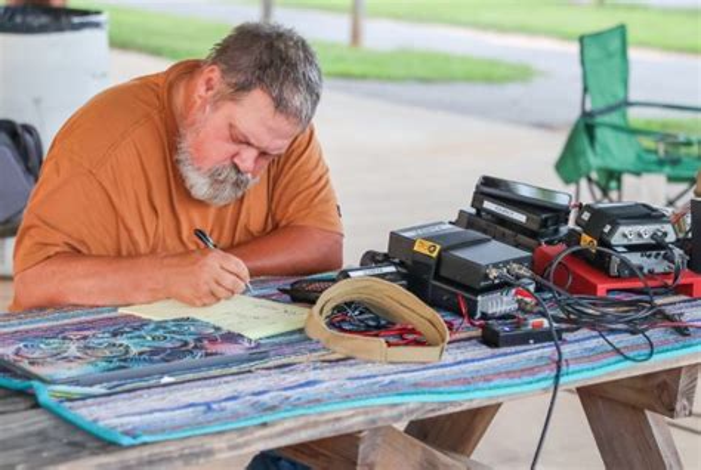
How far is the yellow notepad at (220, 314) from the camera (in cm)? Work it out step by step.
Opposite edges: (118, 308), (308, 313)
Real size ≈ 35.3 cm
Size in the image = √((308 − 118)² + (313 − 308)²) = 190 px
Focal length ≈ 1870 px
Depth = focal length × real size ÷ size in the image = 1870 × 35.3 ÷ 190 = 347.4 cm
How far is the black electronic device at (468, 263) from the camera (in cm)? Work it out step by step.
Opposite edges: (387, 248), (513, 290)
Real size ≈ 25.2 cm
Size in the image = √((513 − 387)² + (290 − 248)²) = 133 px
Depth = focal length × real size ÷ size in the image = 1870 × 25.2 ÷ 133 = 354.3 cm
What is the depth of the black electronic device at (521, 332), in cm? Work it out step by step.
Opposite edges: (481, 334), (562, 330)
Real size ≈ 14.4 cm
Size in the image = √((562 − 481)² + (334 − 330)²) = 81 px
Depth = focal length × real size ÷ size in the image = 1870 × 14.4 ÷ 81 = 332.4 cm
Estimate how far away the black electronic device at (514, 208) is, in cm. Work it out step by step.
Opposite edges: (459, 211), (566, 234)
Real size ≈ 23.3 cm
Size in the image = √((566 − 459)² + (234 − 211)²) = 109 px
Depth = focal length × real size ÷ size in the image = 1870 × 23.3 ÷ 109 = 399.7 cm
